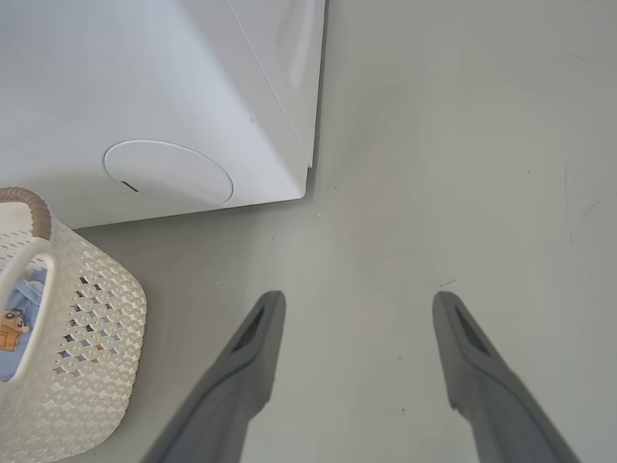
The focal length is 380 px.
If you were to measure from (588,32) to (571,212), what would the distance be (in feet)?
0.674

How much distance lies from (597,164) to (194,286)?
0.386m

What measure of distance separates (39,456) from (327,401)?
0.710 ft

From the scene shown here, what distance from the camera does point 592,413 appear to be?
227mm

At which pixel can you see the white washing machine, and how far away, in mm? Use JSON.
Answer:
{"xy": [87, 83], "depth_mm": 251}

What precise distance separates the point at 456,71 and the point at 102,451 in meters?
0.502

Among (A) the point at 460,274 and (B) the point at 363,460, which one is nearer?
(B) the point at 363,460

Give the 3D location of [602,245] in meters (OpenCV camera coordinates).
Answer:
(0.228, 0.011, 0.266)

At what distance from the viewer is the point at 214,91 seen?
0.250 metres

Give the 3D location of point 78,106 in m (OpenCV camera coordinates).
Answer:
(-0.157, -0.086, 0.271)

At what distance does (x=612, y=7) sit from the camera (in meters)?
0.347

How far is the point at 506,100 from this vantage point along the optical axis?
1.136 ft

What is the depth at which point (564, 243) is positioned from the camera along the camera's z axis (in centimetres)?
27.7

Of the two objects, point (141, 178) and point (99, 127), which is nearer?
point (99, 127)

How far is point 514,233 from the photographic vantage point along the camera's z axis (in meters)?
0.294

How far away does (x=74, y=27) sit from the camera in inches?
8.48

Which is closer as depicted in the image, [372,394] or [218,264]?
[372,394]

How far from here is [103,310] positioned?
1.070 ft
